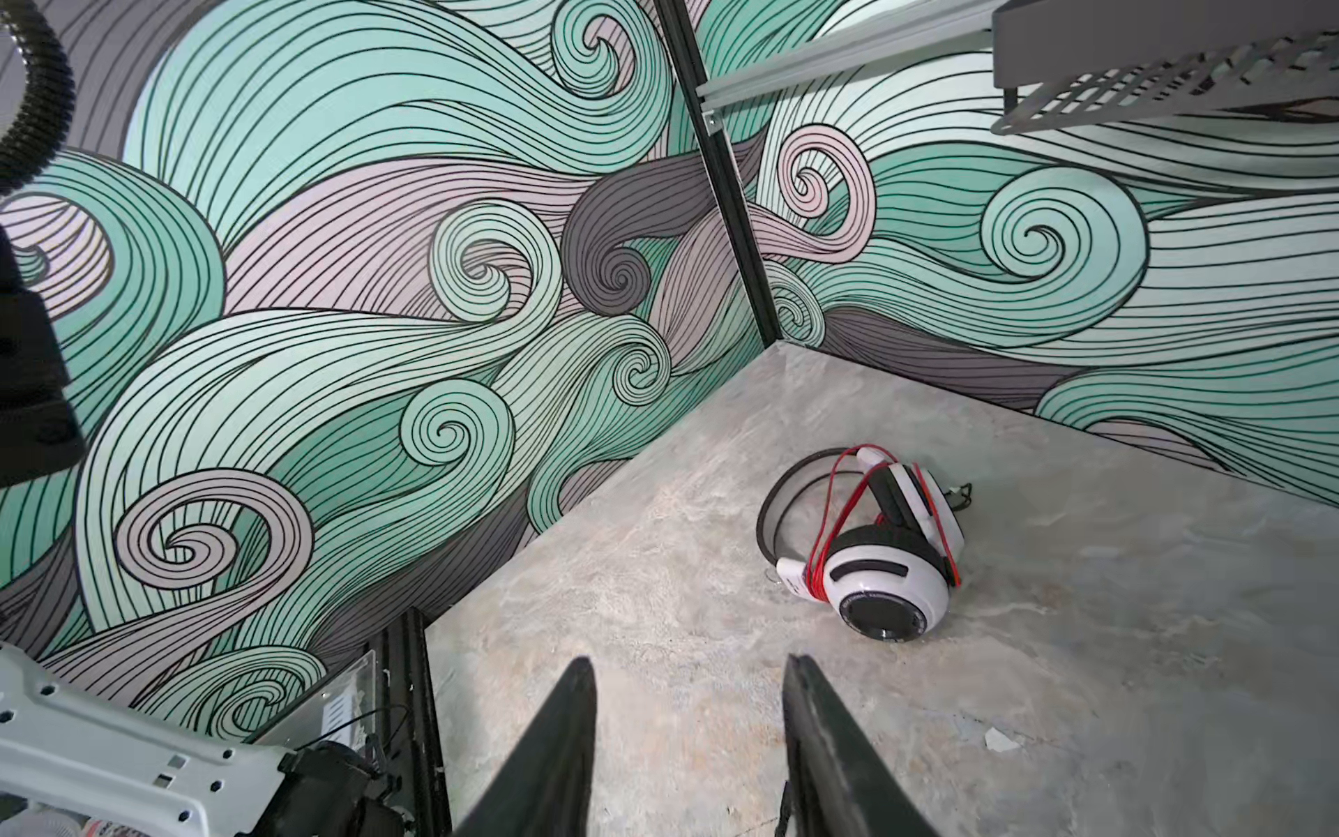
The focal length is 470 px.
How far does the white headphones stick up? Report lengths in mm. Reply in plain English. In this pose, the height of the white headphones is 99 millimeters.
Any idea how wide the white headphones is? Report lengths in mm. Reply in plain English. Width-wise, the white headphones comes in at 143 millimeters.
